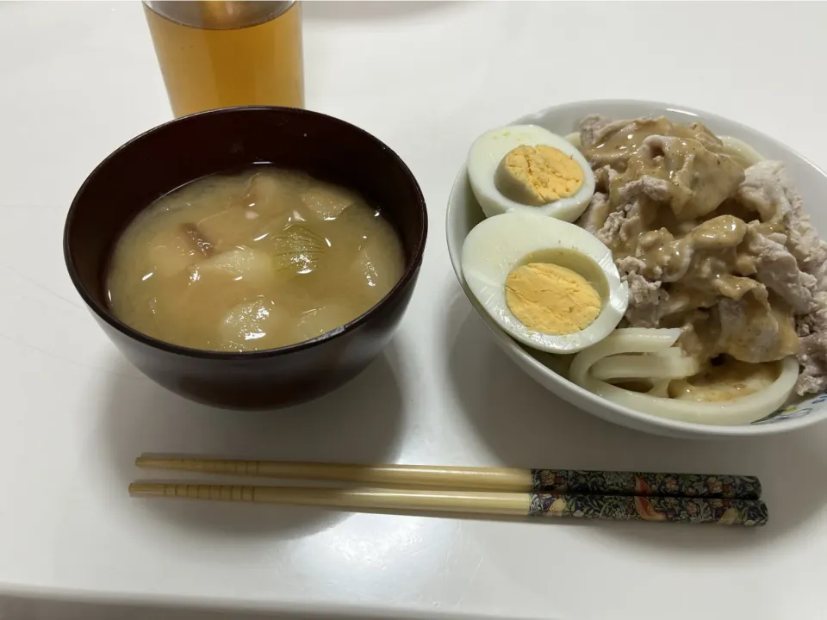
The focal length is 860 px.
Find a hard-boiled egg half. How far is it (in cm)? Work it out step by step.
Location: (544, 281)
Endpoints: (465, 238), (617, 324)
Size in pixels = sqrt((617 - 465)^2 + (324 - 238)^2) = 175 px
Real size ≈ 6.1 cm
Depth = focal length * real size / size in pixels = 860 * 6.1 / 175 = 30.0 cm
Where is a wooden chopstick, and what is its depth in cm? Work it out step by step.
Location: (474, 504)
Endpoints: (129, 491), (767, 517)
Size in pixels = sqrt((767 - 129)^2 + (517 - 491)^2) = 639 px
Real size ≈ 20.6 cm
Depth = focal length * real size / size in pixels = 860 * 20.6 / 639 = 27.7 cm
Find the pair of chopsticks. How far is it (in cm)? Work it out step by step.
Location: (478, 490)
Endpoints: (129, 486), (762, 503)
Size in pixels = sqrt((762 - 129)^2 + (503 - 486)^2) = 633 px
Real size ≈ 20.7 cm
Depth = focal length * real size / size in pixels = 860 * 20.7 / 633 = 28.1 cm
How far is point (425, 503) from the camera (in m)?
0.277
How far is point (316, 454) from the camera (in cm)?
29.0
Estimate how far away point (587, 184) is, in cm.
33.5
